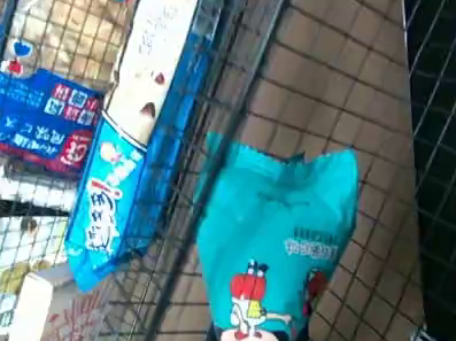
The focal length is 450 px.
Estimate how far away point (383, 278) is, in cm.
79.0
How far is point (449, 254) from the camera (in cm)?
76.8
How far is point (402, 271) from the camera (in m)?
0.810
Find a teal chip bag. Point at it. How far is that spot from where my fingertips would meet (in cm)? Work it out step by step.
Where the fingertips would meet: pixel (262, 337), depth ~ 15.6 cm
Teal chip bag: pixel (276, 229), depth ~ 12.4 cm
Ahead = object depth - fingertip depth = 12.4 - 15.6 = -3.2 cm
Right of the fingertips ~ 0.6 cm
Down from the fingertips ~ -4.2 cm
Straight-line distance = sqrt(ahead**2 + right**2 + down**2) = sqrt((-3.2)**2 + 0.6**2 + (-4.2)**2) = 5.3 cm
